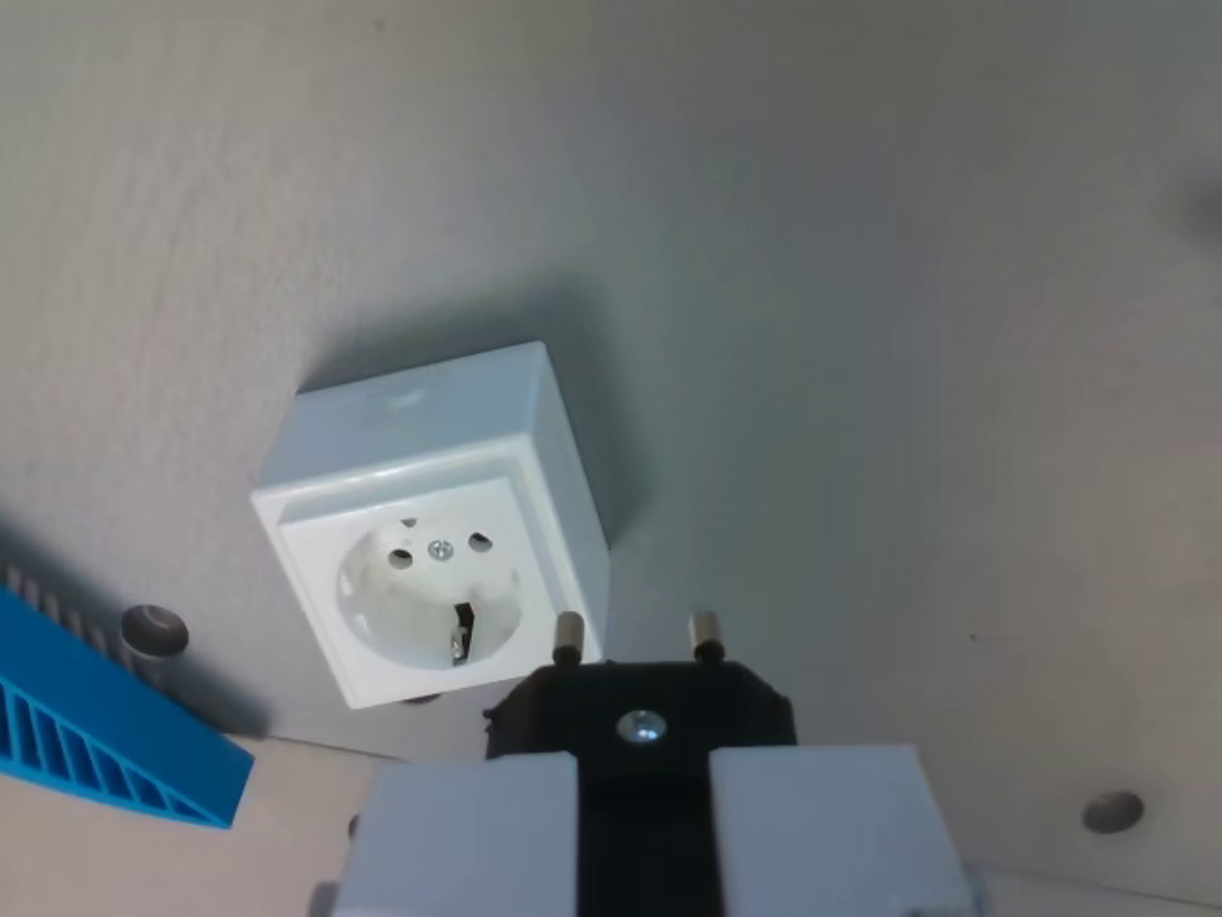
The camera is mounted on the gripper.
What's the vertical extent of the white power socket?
It stands 5.1 centimetres high.
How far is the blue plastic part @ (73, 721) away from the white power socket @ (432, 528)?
Straight line: 10.8 centimetres.
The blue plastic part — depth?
29.1 centimetres from the camera.
